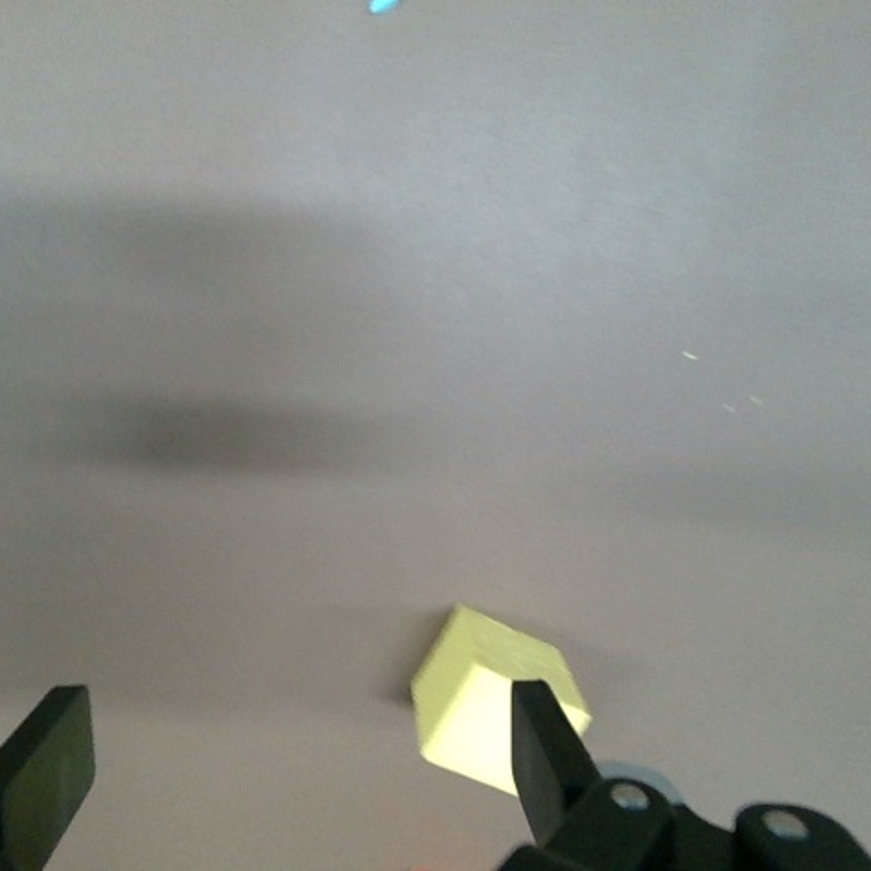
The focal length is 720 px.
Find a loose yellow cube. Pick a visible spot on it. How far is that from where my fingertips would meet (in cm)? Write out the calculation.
Where the fingertips would meet: at (303, 691), depth ~ 16.4 cm
Loose yellow cube: at (477, 715), depth ~ 34.5 cm
Ahead = object depth - fingertip depth = 34.5 - 16.4 = 18.1 cm
Right of the fingertips ~ 7.2 cm
Down from the fingertips ~ 7.8 cm
Distance = sqrt(ahead**2 + right**2 + down**2) = sqrt(18.1**2 + 7.2**2 + 7.8**2) = 21.0 cm
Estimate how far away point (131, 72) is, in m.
0.318
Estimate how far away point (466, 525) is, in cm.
37.9
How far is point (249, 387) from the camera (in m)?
0.359
